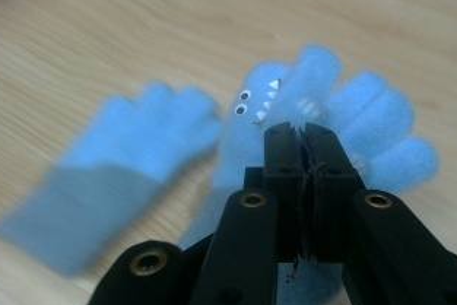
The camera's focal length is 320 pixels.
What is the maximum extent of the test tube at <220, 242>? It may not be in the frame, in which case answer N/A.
N/A
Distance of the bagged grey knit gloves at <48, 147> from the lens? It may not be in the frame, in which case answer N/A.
N/A
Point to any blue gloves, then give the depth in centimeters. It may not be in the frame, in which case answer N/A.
<175, 137>, 19.2 cm
